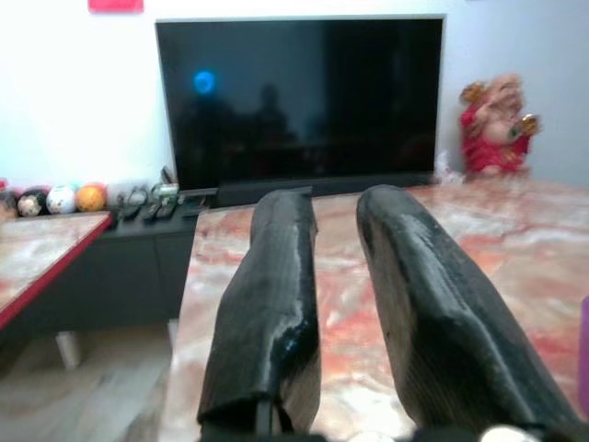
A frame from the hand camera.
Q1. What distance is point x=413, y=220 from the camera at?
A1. Maybe 8 centimeters.

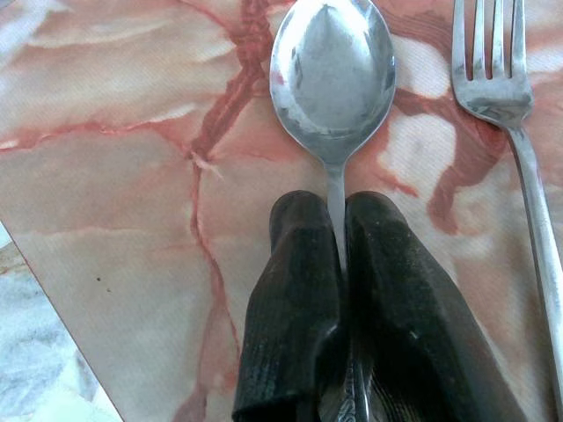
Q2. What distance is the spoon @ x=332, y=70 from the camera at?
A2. Maybe 12 centimeters.

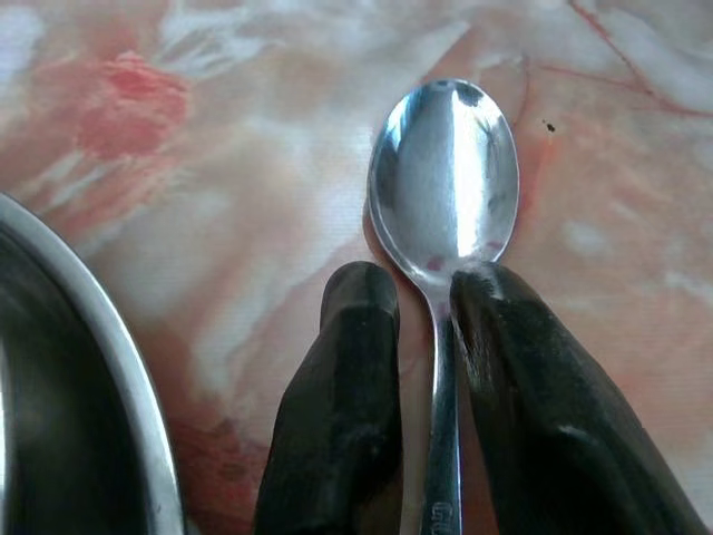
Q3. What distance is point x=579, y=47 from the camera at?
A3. Maybe 16 centimeters.

